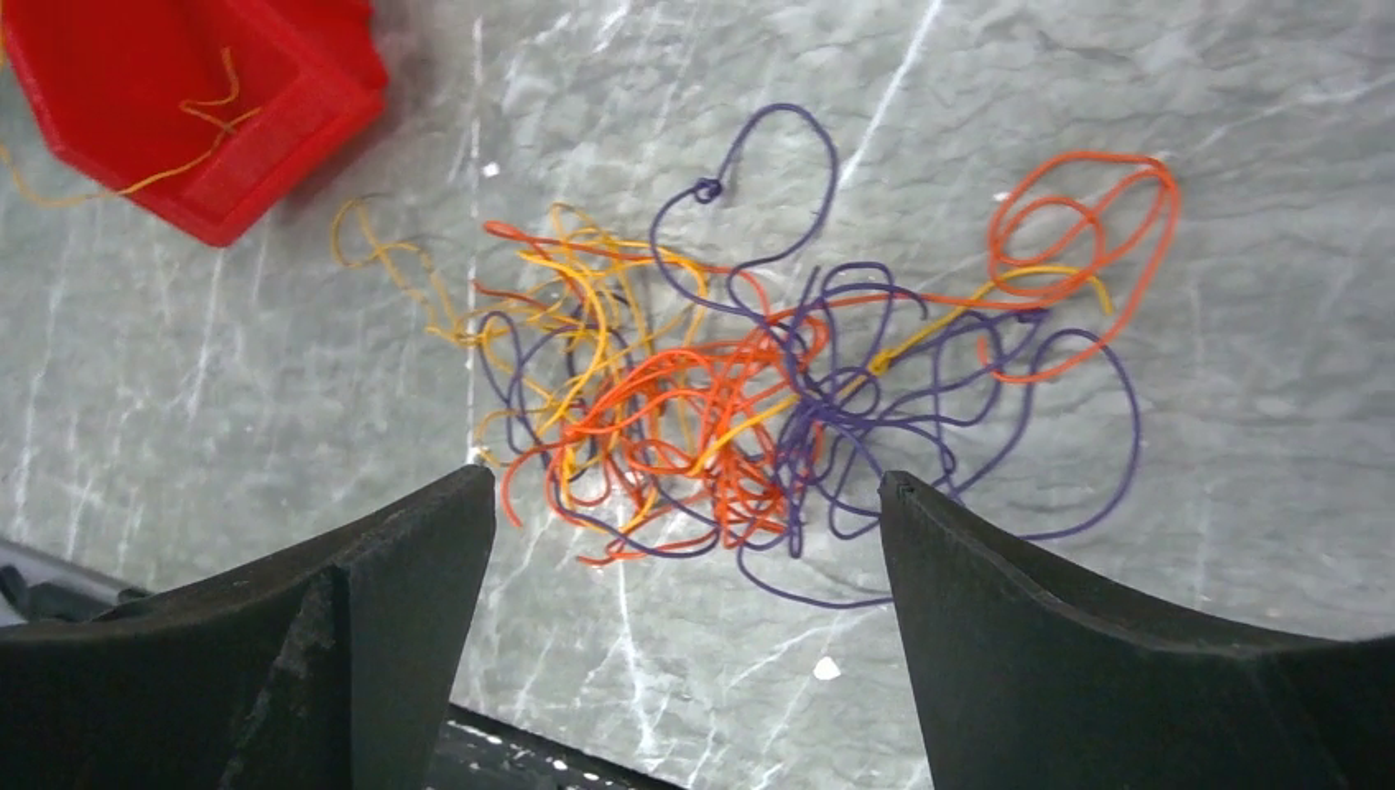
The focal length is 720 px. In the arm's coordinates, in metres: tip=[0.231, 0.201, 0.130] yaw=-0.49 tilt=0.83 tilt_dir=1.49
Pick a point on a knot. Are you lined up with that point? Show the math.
Knot: at (709, 188)
Where the gripper would land, going straight down: (829, 406)
Offset right in the image ≈ -0.045 m
Offset up in the image ≈ 0.078 m
Image right, in the arm's axes = (cos(yaw), sin(yaw)) = (cos(-0.49), sin(-0.49)) = (0.882, -0.471)
Image up, in the arm's axes = (-sin(yaw), cos(yaw)) = (0.471, 0.882)
Move = offset right × image right + offset up × image up = -0.045 × (0.882, -0.471) + 0.078 × (0.471, 0.882) = (-0.003, 0.090) m
New position = tip + move = (0.231, 0.201) + (-0.003, 0.090) = (0.228, 0.291) m
Length of the move = √((-0.003)² + 0.090²) = 0.090 m
Lined up (within 0.02 m)? 0.090 ≥ 0.02, so no
